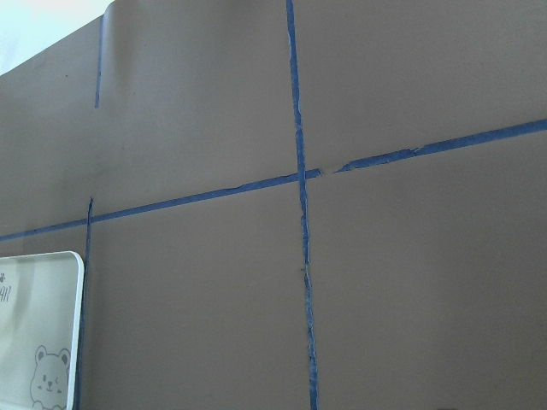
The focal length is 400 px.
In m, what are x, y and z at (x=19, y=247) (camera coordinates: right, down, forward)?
(-0.494, 0.085, 0.763)

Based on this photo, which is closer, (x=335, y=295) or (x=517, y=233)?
(x=517, y=233)

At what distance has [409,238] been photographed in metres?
0.390

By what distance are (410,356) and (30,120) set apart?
0.851 metres

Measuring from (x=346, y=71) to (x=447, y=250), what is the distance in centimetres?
23.1

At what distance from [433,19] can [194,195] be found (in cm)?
35.9

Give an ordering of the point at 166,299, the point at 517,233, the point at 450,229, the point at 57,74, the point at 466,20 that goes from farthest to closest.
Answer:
1. the point at 57,74
2. the point at 166,299
3. the point at 466,20
4. the point at 450,229
5. the point at 517,233

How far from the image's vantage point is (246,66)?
0.541 meters

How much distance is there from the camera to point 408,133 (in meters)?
0.409

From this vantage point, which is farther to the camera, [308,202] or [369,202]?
[308,202]

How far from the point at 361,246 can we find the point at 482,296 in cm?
11.9

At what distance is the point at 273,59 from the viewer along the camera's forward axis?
518 millimetres

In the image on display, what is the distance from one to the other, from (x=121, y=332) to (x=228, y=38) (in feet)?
1.490

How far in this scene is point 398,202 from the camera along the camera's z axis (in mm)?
401

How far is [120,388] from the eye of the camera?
1.825 feet

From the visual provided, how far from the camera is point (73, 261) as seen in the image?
0.659 m

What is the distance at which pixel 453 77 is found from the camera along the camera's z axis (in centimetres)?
39.5

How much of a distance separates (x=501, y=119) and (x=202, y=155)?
0.364 meters

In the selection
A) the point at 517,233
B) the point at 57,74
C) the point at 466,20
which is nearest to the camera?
the point at 517,233

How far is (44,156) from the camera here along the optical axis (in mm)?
775

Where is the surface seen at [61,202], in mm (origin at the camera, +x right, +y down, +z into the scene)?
(-384, -1, 713)

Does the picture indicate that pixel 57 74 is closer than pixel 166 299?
No

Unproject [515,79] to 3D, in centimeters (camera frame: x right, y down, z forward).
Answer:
(22.4, -11.5, 36.6)
